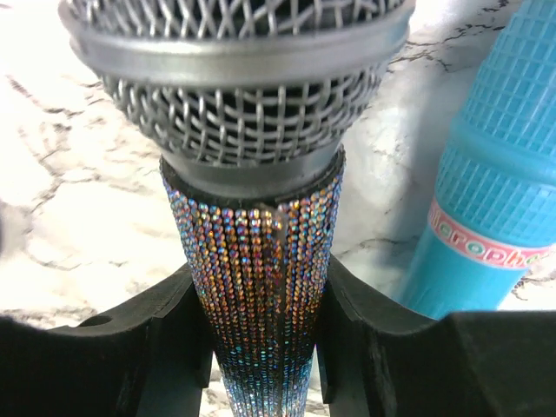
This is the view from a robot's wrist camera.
How far away from the fingertips is the glitter microphone at 248,90?
[A] 0.222 meters
[B] 0.053 meters
[C] 0.109 meters
[D] 0.026 meters
Answer: [C]
